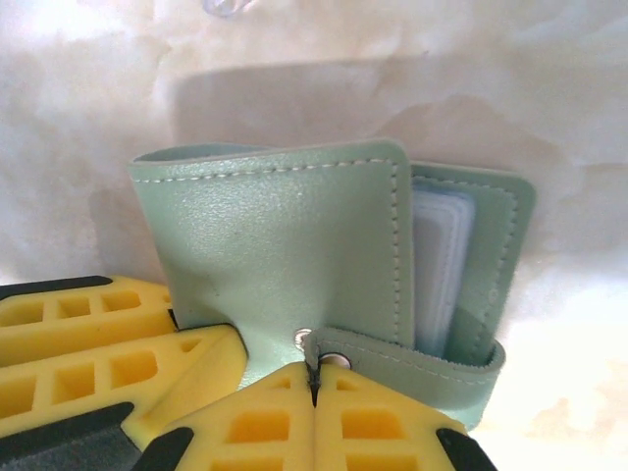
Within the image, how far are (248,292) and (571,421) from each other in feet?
0.31

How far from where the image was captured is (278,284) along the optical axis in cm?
9.2

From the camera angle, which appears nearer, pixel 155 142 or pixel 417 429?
pixel 417 429

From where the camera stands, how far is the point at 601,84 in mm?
71

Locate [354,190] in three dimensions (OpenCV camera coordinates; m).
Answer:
(0.008, -0.010, 0.075)

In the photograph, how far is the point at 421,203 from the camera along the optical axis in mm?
79

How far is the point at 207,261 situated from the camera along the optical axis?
94 millimetres

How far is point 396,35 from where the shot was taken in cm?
7.7

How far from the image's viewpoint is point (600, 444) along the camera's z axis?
106mm

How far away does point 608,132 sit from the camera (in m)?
0.07

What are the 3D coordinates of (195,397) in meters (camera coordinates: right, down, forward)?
(-0.028, 0.038, 0.091)

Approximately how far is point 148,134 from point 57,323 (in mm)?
55

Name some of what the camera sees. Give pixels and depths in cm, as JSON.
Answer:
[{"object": "card holder", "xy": [285, 235], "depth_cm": 8.5}, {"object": "snap strap", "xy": [412, 353], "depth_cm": 8.7}]

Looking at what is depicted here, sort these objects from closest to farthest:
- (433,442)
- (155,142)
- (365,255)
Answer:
(433,442)
(365,255)
(155,142)

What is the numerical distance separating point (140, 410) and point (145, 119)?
72mm

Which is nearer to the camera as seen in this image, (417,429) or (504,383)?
(417,429)

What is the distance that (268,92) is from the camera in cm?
9.0
